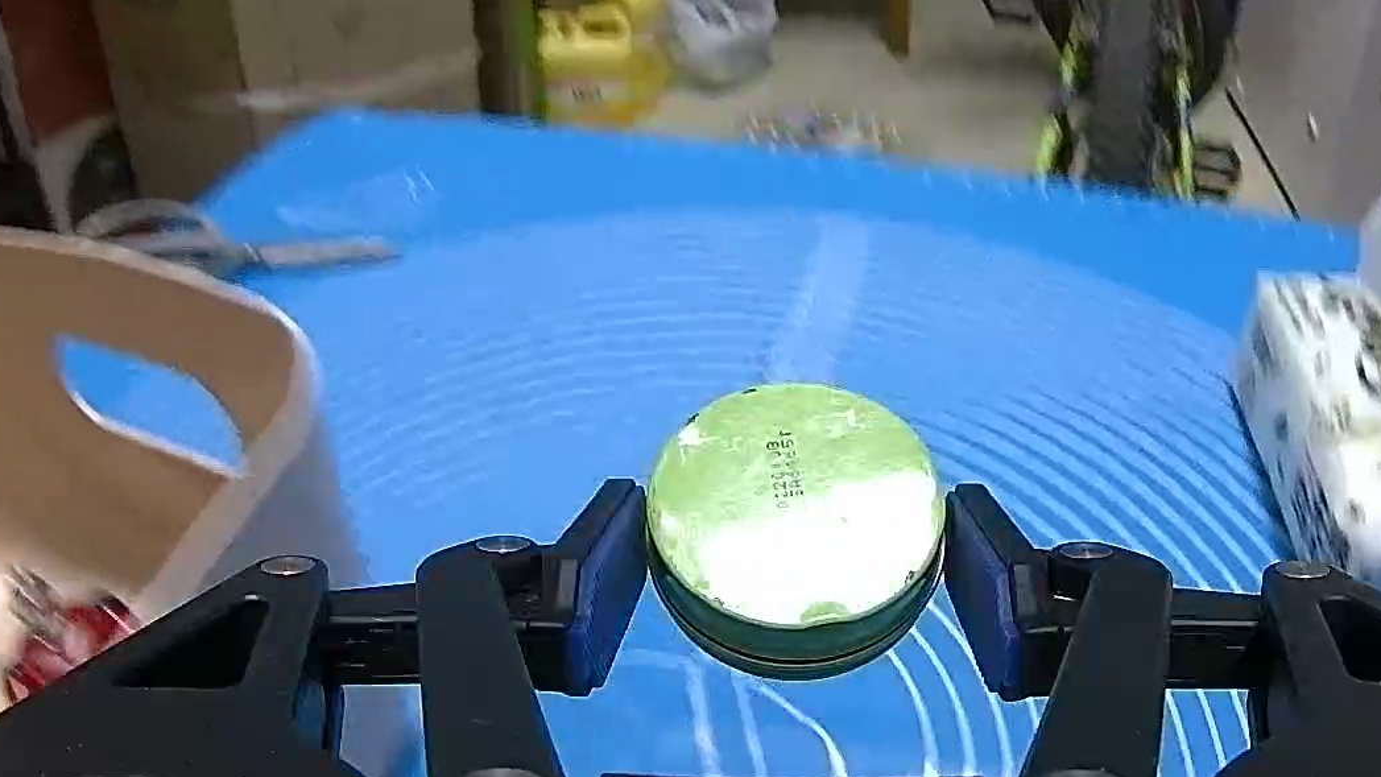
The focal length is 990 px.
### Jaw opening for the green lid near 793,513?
about 1.5 in

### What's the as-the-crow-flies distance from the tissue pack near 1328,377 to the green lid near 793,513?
about 9.3 in

